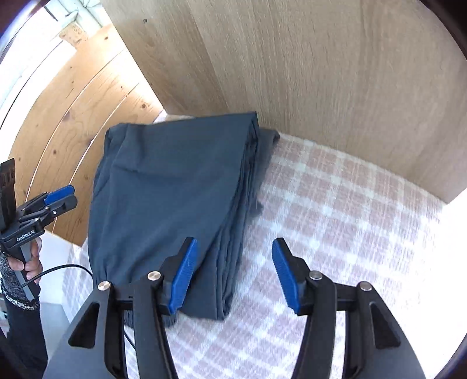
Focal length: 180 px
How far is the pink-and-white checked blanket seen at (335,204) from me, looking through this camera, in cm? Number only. 26.0
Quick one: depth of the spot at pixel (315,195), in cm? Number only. 27.6
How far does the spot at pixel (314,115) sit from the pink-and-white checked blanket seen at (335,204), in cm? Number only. 15.3
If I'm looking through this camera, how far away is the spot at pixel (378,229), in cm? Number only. 21.9
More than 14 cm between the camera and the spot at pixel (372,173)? yes
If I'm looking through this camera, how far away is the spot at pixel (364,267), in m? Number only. 0.207
